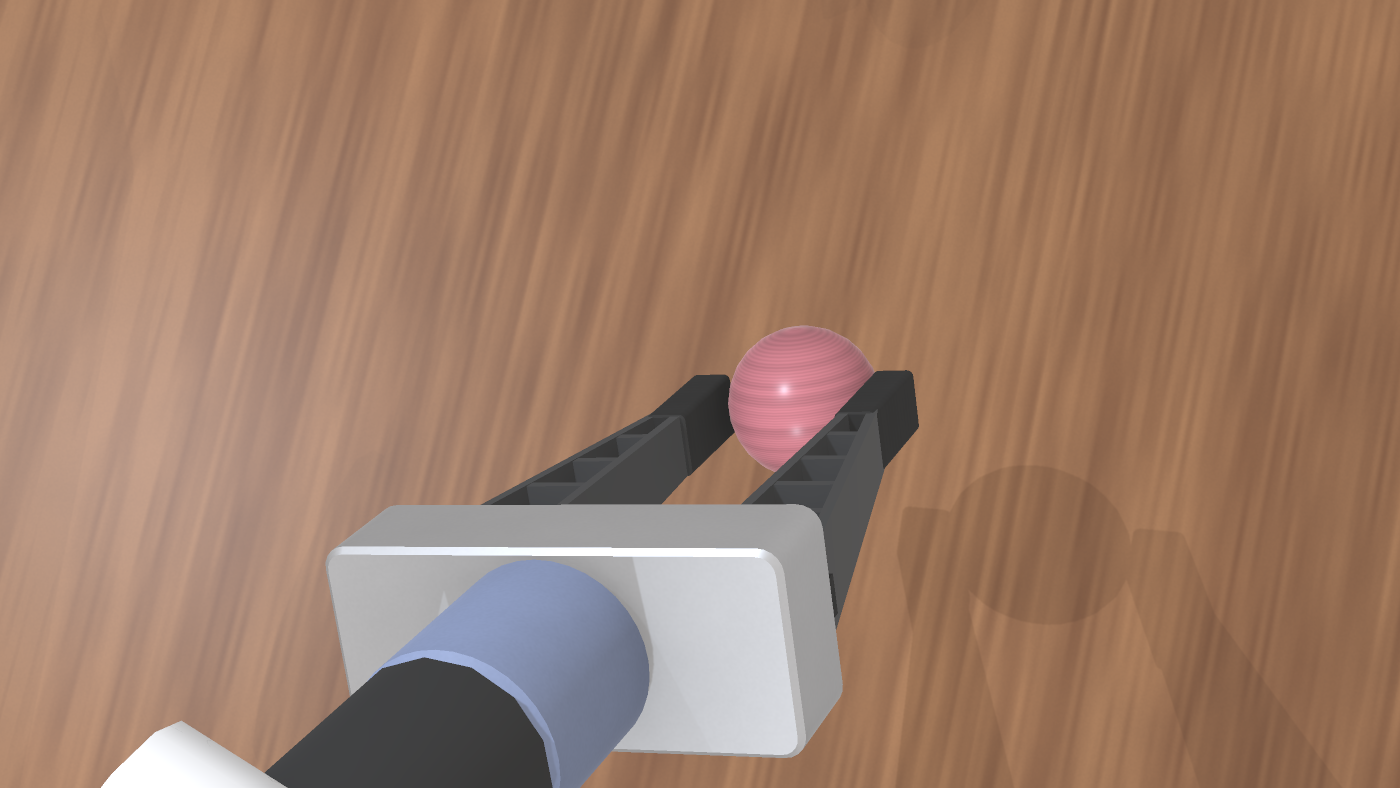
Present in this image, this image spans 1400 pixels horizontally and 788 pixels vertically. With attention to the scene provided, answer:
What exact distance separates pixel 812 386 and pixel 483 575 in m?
0.139

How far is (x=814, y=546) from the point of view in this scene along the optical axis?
0.474 m

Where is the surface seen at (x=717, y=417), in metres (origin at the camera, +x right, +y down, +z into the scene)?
(0.004, 0.006, 0.610)

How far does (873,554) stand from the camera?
2.364 feet

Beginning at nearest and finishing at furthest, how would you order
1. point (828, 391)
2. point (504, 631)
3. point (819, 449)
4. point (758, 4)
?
1. point (504, 631)
2. point (819, 449)
3. point (828, 391)
4. point (758, 4)

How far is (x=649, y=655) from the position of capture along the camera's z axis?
0.472 m

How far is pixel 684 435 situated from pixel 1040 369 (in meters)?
0.173

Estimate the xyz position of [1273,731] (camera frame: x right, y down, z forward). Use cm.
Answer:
(16.3, 9.6, 71.0)

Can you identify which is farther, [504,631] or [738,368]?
[738,368]

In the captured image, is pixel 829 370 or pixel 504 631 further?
pixel 829 370

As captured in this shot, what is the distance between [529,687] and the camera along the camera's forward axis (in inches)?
17.01

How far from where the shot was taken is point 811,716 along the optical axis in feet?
1.543

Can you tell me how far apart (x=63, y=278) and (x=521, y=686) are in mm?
355

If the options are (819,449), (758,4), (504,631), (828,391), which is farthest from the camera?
(758,4)

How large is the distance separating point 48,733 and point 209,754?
36.0 cm

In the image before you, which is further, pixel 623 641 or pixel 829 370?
pixel 829 370

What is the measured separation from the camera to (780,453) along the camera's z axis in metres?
0.601

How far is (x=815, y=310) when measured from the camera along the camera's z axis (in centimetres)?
73.4

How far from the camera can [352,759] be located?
1.302 ft

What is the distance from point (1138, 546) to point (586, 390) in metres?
0.166

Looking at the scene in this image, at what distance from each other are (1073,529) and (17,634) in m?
0.305

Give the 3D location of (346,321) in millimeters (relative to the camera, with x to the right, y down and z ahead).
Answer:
(-104, -21, 734)

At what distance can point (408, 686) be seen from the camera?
42.1cm
